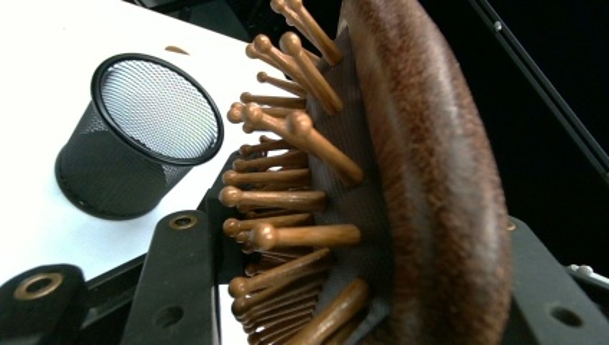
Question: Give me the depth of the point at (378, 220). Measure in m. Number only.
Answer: 0.065

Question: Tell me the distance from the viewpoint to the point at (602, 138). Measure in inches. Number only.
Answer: 35.9

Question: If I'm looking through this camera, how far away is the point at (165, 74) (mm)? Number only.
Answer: 232

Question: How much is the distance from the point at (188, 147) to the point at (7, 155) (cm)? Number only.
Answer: 12.0

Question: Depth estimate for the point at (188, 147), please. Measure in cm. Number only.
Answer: 24.9

